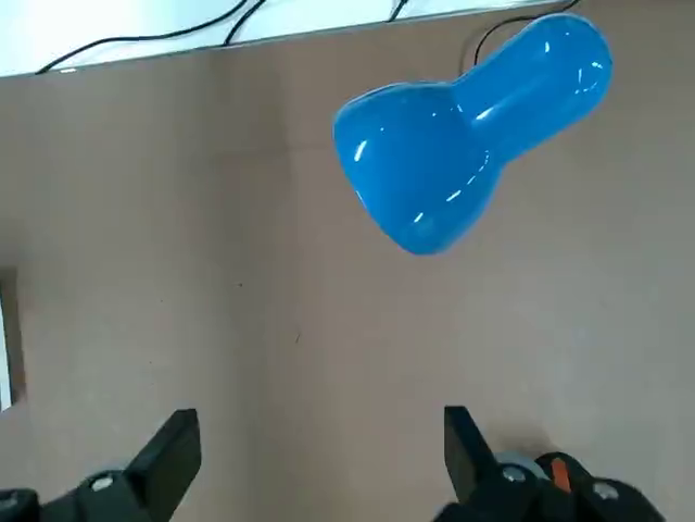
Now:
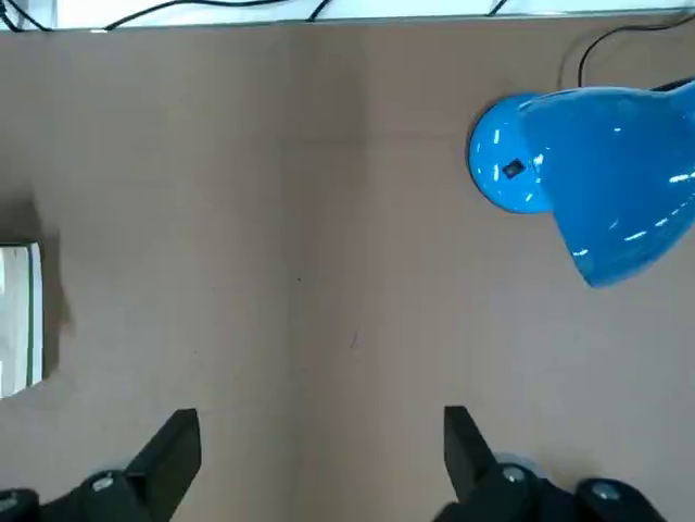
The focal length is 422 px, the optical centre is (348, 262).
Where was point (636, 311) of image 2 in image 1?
[559, 280]
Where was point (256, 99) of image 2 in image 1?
[183, 123]
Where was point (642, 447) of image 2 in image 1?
[580, 407]
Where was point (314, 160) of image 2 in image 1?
[242, 173]
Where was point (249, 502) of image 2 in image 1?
[218, 499]
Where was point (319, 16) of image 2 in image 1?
[234, 40]
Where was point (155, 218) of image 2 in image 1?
[102, 242]
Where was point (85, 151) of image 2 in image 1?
[31, 188]
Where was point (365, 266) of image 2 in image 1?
[300, 266]
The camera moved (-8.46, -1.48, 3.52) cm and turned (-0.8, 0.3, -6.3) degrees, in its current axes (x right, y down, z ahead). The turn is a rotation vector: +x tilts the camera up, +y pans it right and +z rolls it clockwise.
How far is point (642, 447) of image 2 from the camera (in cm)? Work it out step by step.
Match in image 1: (580, 407)
Lens distortion: small
Corrected for the turn = (580, 407) rotated by (0.8, -0.3, 6.3) degrees = (559, 424)
Disparity in x = 559 - 642 = -83 px
Pixels from centre = 559 - 348 = 211 px
Depth = (focal length * move right - pixels from centre * move ahead) / disparity = (422 * (-8.46) - 211 * 3.52) / (-83) = (-3570.12 - 742.72) / (-83) = -4312.84 / (-83) = 52.0 cm
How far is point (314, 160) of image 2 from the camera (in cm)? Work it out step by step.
Match in image 1: (242, 173)
Lens distortion: small
Corrected for the turn = (242, 173) rotated by (0.8, -0.3, 6.3) degrees = (250, 155)
Disparity in x = 250 - 314 = -64 px
Pixels from centre = 250 - 348 = -98 px
Depth = (focal length * move right - pixels from centre * move ahead) / disparity = (422 * (-8.46) - (-98) * 3.52) / (-64) = (-3570.12 - (-344.96)) / (-64) = -3225.16 / (-64) = 50.4 cm
